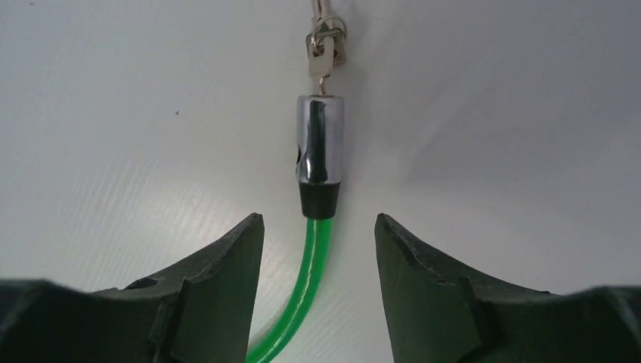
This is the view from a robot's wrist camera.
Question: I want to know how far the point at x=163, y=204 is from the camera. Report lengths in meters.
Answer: approximately 0.19 m

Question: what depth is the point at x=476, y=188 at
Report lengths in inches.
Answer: approximately 6 in

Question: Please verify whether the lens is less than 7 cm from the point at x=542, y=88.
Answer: no

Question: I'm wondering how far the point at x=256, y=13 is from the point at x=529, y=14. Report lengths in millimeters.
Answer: approximately 119 mm

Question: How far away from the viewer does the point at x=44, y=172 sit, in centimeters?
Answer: approximately 20 cm

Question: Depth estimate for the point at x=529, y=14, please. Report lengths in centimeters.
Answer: approximately 13 cm

